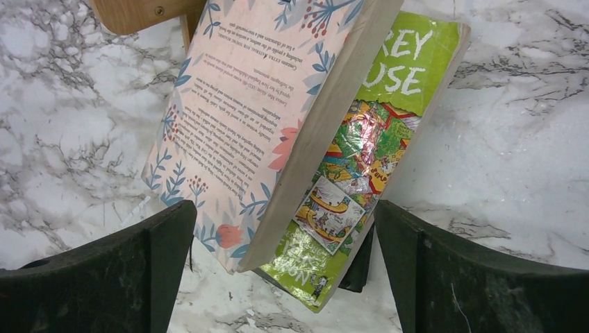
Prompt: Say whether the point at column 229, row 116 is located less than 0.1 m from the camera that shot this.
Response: No

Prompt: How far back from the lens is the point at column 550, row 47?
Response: The distance from the camera to the point at column 550, row 47 comes out to 0.199 m.

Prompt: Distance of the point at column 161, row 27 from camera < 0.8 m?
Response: Yes

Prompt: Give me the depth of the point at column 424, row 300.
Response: The estimated depth of the point at column 424, row 300 from the camera is 0.093 m.

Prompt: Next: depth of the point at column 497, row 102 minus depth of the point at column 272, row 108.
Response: From the camera, the point at column 497, row 102 is more distant than the point at column 272, row 108 by 0.031 m.

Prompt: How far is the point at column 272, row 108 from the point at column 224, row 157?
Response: In the real scene, the point at column 272, row 108 and the point at column 224, row 157 are separated by 0.048 m, point to point.

